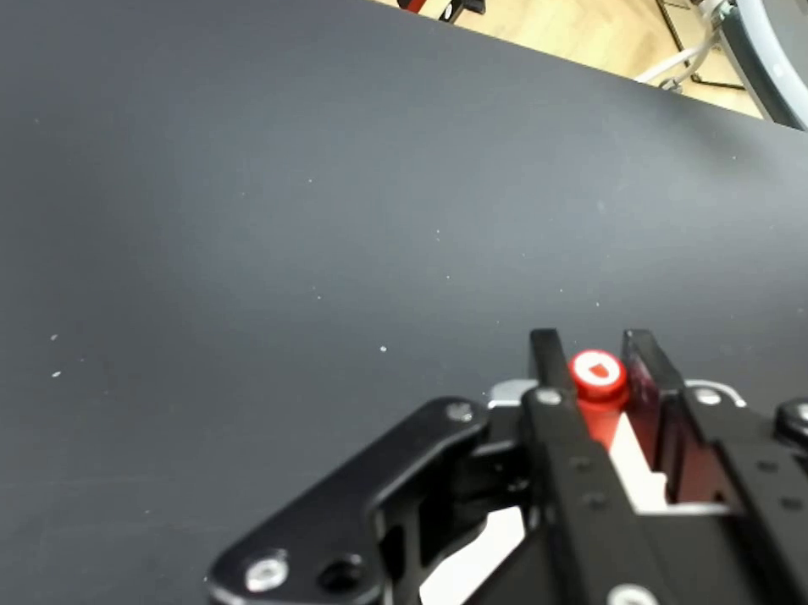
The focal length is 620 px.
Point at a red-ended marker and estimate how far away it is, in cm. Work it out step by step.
Location: (599, 373)
Edges: (592, 349), (613, 437)
Span in pixels = sqrt((613 - 592)^2 + (437 - 349)^2) = 90 px
Physical span ≈ 2.4 cm
Depth = focal length * physical span / span in pixels = 620 * 2.4 / 90 = 16.5 cm
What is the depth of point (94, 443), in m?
0.206
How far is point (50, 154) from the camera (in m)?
0.232
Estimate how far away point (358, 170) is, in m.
0.306
